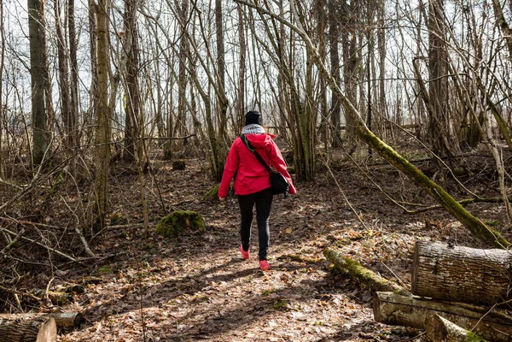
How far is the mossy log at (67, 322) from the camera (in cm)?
371.1
